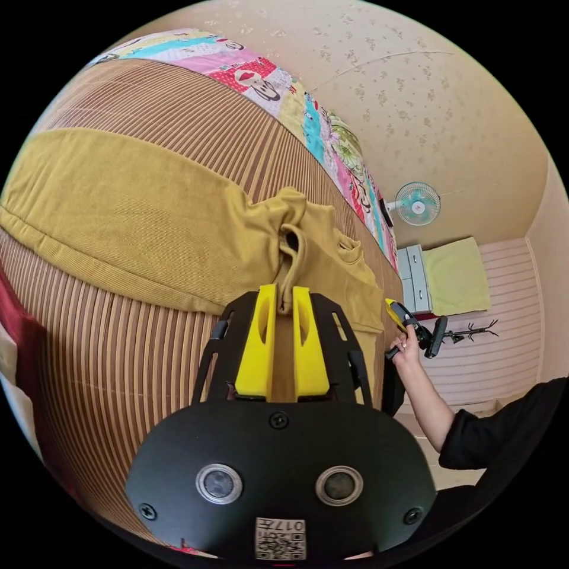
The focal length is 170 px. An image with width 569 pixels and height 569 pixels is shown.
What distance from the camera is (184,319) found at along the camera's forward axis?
0.476 feet

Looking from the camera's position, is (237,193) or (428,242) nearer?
(237,193)

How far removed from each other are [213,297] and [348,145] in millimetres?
1105

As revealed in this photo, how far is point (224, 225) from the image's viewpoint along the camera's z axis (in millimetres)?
167

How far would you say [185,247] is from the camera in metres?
0.137

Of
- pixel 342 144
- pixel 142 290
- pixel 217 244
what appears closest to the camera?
pixel 142 290

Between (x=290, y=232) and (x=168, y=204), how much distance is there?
14.5cm

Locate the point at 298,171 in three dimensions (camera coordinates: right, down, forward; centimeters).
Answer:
(2.4, -27.6, 33.3)

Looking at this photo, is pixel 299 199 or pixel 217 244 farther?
pixel 299 199

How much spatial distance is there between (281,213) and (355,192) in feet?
2.446

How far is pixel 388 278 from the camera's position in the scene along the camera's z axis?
35.43 inches

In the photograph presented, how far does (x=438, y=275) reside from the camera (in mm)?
1869

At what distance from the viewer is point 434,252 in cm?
195.8

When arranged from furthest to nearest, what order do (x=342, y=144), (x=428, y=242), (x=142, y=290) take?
(x=428, y=242)
(x=342, y=144)
(x=142, y=290)

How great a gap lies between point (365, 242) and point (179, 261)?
696mm

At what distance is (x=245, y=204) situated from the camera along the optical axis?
0.184 m

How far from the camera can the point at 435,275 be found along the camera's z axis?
1.899 metres

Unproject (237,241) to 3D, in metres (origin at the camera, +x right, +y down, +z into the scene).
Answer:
(-0.055, -0.053, 0.174)

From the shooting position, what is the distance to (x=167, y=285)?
4.92 inches

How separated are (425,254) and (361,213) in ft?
7.307

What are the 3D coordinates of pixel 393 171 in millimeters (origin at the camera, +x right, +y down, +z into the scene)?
(975, -1089, 1123)

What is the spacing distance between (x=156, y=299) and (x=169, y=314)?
20mm

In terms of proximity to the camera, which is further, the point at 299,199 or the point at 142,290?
the point at 299,199
